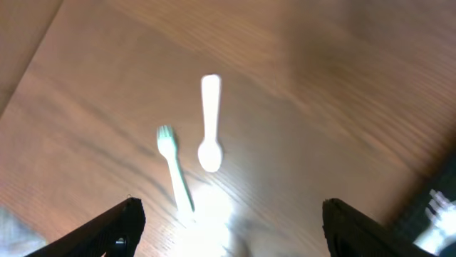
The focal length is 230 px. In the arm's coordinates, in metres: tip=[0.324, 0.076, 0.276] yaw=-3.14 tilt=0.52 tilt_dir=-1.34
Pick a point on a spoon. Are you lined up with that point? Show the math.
Spoon: pixel (209, 150)
Going straight down, the gripper lands at: (252, 159)
Error right in the picture ≈ -0.070 m
Error up in the picture ≈ 0.013 m
Picture right, in the arm's axes = (cos(yaw), sin(yaw)) = (cos(-3.14), sin(-3.14)) = (-1.000, -0.002)
Picture up, in the arm's axes = (-sin(yaw), cos(yaw)) = (0.002, -1.000)
Move = error right · picture right + error up · picture up = -0.070 · (-1.000, -0.002) + 0.013 · (0.002, -1.000) = (0.070, -0.013) m
Goal = tip + move = (0.324, 0.076) + (0.070, -0.013) = (0.394, 0.063) m
Distance to move = √(0.070² + (-0.013)²) = 0.071 m
Lined up (within 0.02 m)? 0.071 ≥ 0.02, so no
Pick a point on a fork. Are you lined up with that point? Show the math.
Fork: pixel (167, 143)
Going straight down, the gripper lands at: (252, 159)
Error right in the picture ≈ -0.144 m
Error up in the picture ≈ 0.022 m
Picture right, in the arm's axes = (cos(yaw), sin(yaw)) = (cos(-3.14), sin(-3.14)) = (-1.000, -0.002)
Picture up, in the arm's axes = (-sin(yaw), cos(yaw)) = (0.002, -1.000)
Move = error right · picture right + error up · picture up = -0.144 · (-1.000, -0.002) + 0.022 · (0.002, -1.000) = (0.144, -0.022) m
Goal = tip + move = (0.324, 0.076) + (0.144, -0.022) = (0.468, 0.054) m
Distance to move = √(0.144² + (-0.022)²) = 0.146 m
Lined up (within 0.02 m)? 0.146 ≥ 0.02, so no
